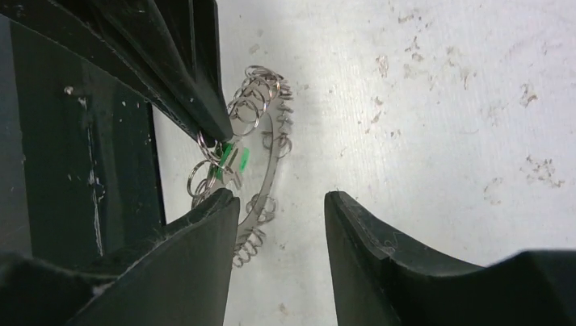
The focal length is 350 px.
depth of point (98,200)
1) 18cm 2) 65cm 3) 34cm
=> 3
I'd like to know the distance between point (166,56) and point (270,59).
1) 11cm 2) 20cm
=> 2
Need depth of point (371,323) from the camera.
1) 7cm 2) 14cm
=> 1
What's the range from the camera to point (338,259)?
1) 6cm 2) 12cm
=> 2
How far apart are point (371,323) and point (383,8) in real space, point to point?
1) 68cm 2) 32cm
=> 2
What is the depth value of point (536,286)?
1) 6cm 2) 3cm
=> 2
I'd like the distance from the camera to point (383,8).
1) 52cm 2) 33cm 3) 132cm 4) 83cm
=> 2
